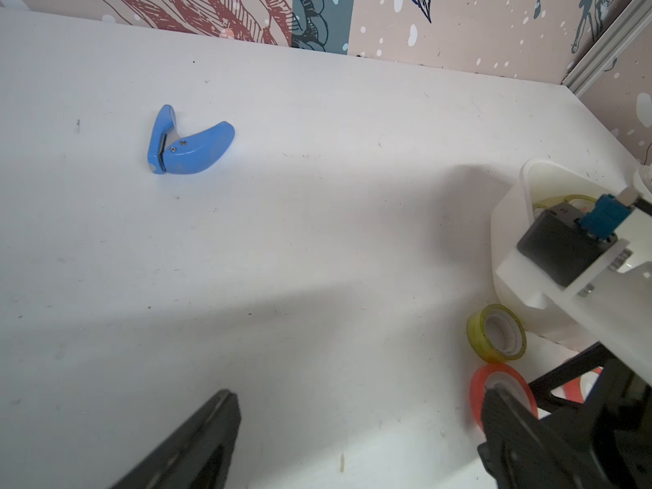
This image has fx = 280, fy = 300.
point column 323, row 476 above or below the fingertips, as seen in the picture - below
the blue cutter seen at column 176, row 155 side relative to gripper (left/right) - left
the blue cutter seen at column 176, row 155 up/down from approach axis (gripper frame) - 1.9 in up
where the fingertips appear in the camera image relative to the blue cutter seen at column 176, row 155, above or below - below
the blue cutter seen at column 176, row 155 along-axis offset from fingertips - 5.9 in
